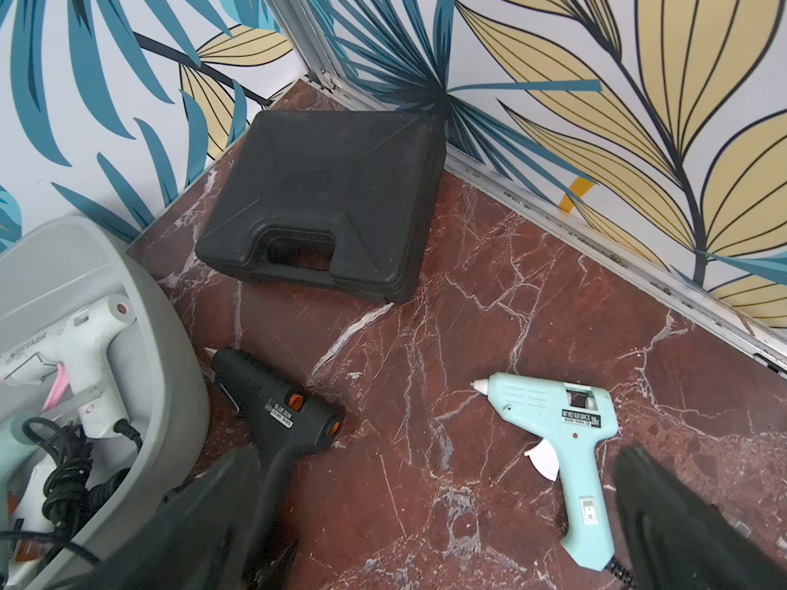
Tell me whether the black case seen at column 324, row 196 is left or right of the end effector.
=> Left.
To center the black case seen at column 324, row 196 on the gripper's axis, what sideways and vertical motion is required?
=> Left 4.4 inches and down 1.3 inches.
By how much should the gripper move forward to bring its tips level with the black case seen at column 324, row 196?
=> 11.7 inches.
